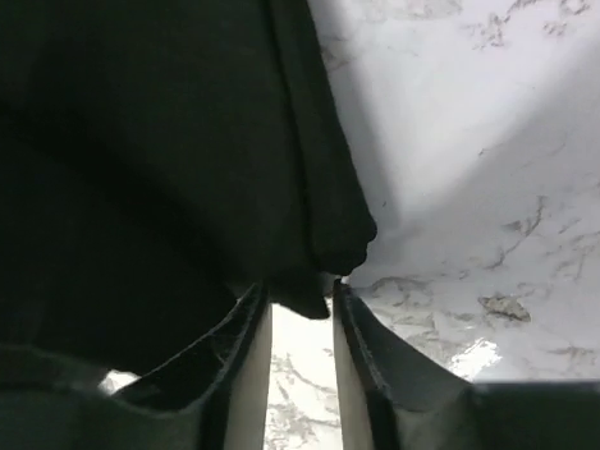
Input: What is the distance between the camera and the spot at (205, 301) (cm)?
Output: The camera sees the spot at (205, 301) at a depth of 14.8cm.
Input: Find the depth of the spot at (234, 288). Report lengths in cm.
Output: Relative to the camera, the spot at (234, 288) sits at a depth of 15.3cm.
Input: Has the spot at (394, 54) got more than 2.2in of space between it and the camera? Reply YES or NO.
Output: YES
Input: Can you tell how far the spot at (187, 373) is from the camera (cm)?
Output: The spot at (187, 373) sits 8.3cm from the camera.
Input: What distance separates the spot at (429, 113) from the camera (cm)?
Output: The spot at (429, 113) appears at a camera distance of 11.1cm.
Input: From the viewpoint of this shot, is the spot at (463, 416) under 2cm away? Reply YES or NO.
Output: NO
